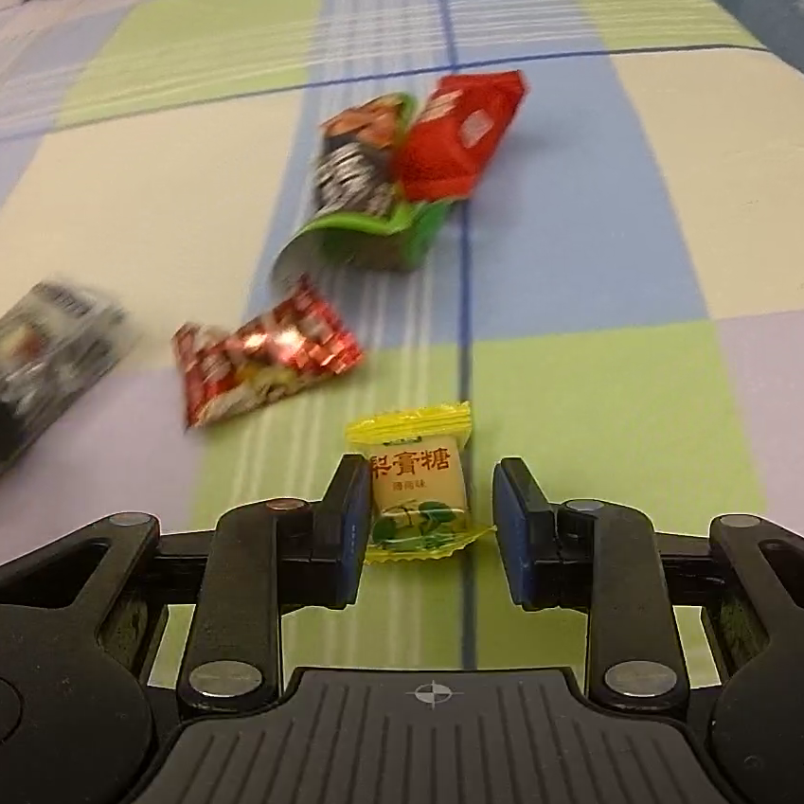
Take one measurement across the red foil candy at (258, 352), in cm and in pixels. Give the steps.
Actual size ≈ 5.1 cm
Opposite edges: (183, 383), (340, 320)
Size in pixels = √((340 - 183)² + (383 - 320)²) = 169 px
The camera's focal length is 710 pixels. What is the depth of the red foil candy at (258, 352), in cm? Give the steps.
Distance = focal length × actual size / size in pixels = 710 × 5.1 / 169 = 21.4 cm
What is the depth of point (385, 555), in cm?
15.3
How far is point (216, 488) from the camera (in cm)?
18.4
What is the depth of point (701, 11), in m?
0.356
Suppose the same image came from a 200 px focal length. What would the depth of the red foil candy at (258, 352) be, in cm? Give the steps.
Distance = focal length × actual size / size in pixels = 200 × 5.1 / 169 = 6.0 cm
